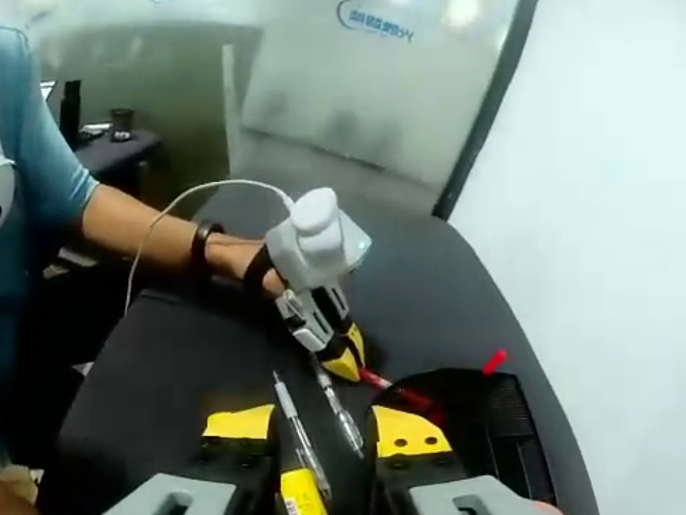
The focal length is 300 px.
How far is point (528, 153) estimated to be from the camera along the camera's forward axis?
2.171 ft

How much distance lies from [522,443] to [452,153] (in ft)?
3.12

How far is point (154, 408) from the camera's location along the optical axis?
21.2 cm

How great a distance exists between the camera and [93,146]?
63.4 cm

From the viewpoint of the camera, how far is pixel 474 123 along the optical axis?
89.2 cm

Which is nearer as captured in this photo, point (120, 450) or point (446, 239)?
point (120, 450)

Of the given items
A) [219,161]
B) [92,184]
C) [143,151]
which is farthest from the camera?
[219,161]

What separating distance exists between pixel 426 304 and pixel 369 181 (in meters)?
0.61

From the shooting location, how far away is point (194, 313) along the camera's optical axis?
32.6 centimetres

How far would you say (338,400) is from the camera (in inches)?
11.42

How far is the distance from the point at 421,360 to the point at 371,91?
80.3cm

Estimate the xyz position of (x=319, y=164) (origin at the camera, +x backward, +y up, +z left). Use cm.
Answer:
(-97.4, 31.4, 7.6)

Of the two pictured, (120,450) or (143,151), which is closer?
(120,450)

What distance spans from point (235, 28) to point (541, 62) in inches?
36.69

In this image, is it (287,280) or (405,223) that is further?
(405,223)

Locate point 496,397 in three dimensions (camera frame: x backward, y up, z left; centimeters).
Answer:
(-24.3, -13.4, -15.2)

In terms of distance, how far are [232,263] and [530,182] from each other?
0.72 meters

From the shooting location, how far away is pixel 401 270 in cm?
58.6

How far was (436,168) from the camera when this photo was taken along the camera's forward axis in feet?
3.25

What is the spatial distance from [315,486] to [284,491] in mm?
27

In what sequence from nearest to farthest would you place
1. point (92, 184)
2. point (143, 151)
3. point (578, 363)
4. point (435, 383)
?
point (435, 383) < point (92, 184) < point (578, 363) < point (143, 151)

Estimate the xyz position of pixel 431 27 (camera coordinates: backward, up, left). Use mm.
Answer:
(-710, 729, -287)

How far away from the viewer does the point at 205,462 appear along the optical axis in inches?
2.32
